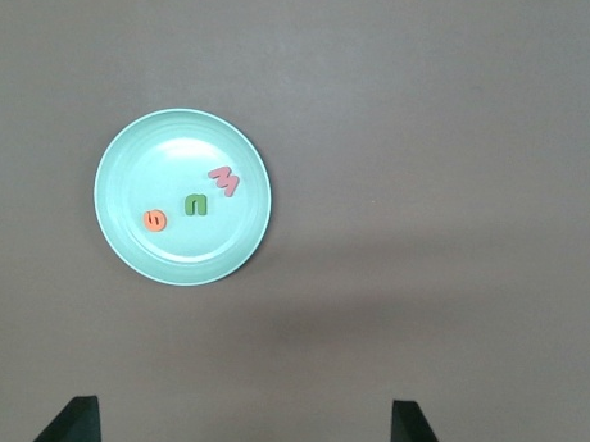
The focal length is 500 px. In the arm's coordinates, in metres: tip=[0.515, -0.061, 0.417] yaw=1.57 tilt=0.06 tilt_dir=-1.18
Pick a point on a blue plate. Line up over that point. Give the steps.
Blue plate: at (181, 183)
Where the gripper would land: (288, 232)
Error right in the picture ~ -0.122 m
Error up in the picture ~ 0.058 m
Picture right, in the arm's axes = (cos(yaw), sin(yaw)) = (cos(1.57), sin(1.57)) = (0.001, 1.000)
Picture up, in the arm's axes = (-sin(yaw), cos(yaw)) = (-1.000, 0.001)
Move = error right * picture right + error up * picture up = -0.122 * (0.001, 1.000) + 0.058 * (-1.000, 0.001) = (-0.058, -0.122) m
Goal = tip + move = (0.515, -0.061) + (-0.058, -0.122) = (0.457, -0.183) m
Distance to move = sqrt((-0.058)**2 + (-0.122)**2) = 0.135 m
Lined up already (within 0.02 m)? 0.135 >= 0.02, so no
